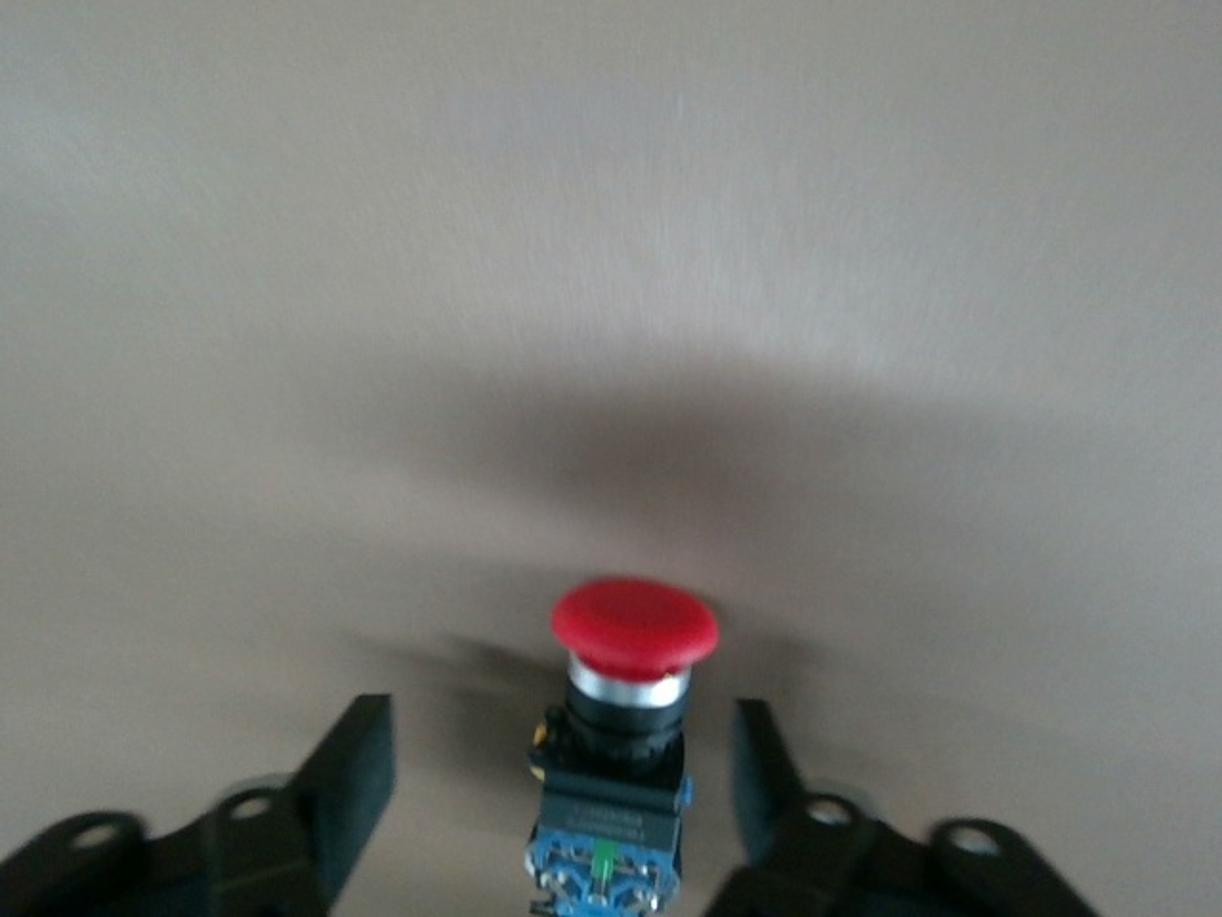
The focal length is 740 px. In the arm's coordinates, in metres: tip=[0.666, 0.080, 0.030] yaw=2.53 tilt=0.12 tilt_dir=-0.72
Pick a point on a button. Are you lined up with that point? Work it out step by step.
Button: at (631, 736)
Going straight down, the gripper lands at: (572, 715)
Offset right in the picture ≈ 0.014 m
Offset up in the picture ≈ -0.004 m
Picture right, in the arm's axes = (cos(yaw), sin(yaw)) = (cos(2.53), sin(2.53)) = (-0.819, 0.574)
Picture up, in the arm's axes = (-sin(yaw), cos(yaw)) = (-0.574, -0.819)
Move = offset right · picture right + offset up · picture up = 0.014 · (-0.819, 0.574) + (-0.004) · (-0.574, -0.819) = (-0.009, 0.011) m
Target = tip + move = (0.666, 0.080) + (-0.009, 0.011) = (0.657, 0.091) m
Length of the move = √((-0.009)² + 0.011²) = 0.014 m
Lined up (within 0.02 m)? 0.014 < 0.02, so yes
